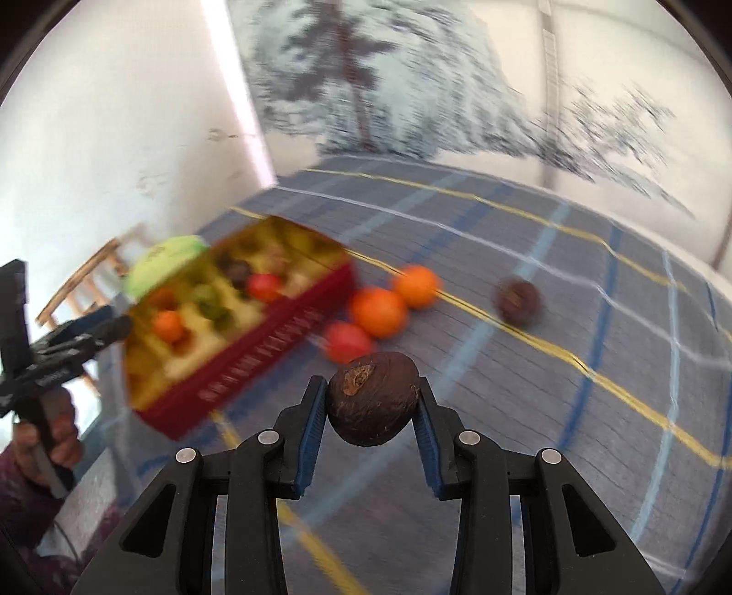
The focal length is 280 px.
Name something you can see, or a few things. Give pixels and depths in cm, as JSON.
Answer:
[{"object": "wrinkled brown passion fruit", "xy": [373, 404], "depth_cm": 9.6}]

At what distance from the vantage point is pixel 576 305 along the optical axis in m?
0.22

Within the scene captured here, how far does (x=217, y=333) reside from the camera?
268mm

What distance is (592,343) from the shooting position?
0.18 metres

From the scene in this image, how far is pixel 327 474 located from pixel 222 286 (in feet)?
0.87

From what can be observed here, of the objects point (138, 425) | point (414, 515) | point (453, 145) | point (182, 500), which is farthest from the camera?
point (453, 145)

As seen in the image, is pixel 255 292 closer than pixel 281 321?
No

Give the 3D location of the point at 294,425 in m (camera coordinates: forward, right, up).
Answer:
(0.084, -0.024, -0.038)

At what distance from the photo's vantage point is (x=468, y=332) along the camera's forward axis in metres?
0.22

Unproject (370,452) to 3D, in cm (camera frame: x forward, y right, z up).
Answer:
(16.5, 0.3, -9.2)

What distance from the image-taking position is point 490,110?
0.46m

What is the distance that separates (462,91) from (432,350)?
1.950ft

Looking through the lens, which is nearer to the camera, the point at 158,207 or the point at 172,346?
the point at 172,346

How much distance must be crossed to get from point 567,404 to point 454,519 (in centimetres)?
11.3

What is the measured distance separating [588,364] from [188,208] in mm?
1181

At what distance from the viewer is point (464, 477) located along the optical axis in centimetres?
6.5

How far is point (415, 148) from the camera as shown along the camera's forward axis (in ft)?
2.09

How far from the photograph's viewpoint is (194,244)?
13.38 inches
